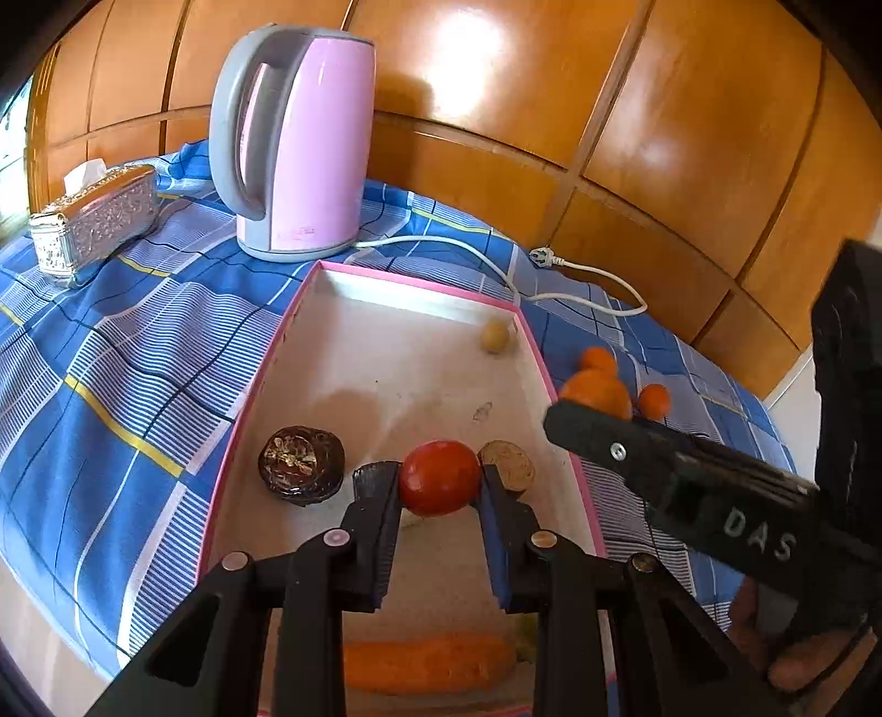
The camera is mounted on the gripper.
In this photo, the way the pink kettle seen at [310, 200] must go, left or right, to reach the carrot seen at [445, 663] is right.
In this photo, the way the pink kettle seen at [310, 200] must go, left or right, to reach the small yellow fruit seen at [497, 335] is right.
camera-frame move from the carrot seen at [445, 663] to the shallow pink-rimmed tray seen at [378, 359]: 4.6 cm to the left, 12.4 cm up and 14.5 cm forward
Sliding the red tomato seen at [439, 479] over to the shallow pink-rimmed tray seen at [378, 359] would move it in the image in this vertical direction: up.
